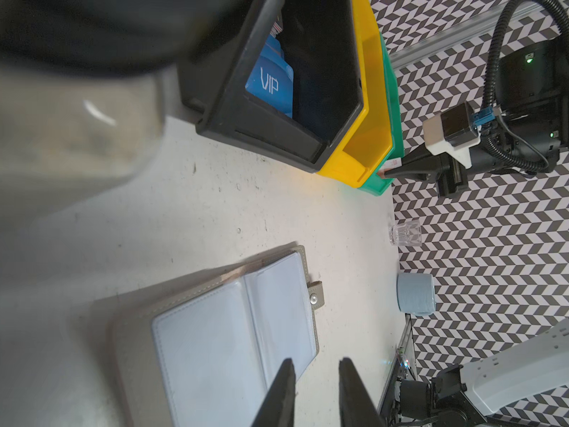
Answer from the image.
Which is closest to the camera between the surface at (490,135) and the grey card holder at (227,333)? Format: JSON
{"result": "grey card holder at (227,333)"}
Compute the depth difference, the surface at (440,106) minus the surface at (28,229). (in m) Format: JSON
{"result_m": 0.586}
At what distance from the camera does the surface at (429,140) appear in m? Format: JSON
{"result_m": 0.263}
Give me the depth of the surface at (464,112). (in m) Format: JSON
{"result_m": 0.237}
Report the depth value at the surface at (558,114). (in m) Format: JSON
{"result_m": 0.255}
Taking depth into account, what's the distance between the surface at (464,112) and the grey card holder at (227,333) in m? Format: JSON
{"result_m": 0.291}
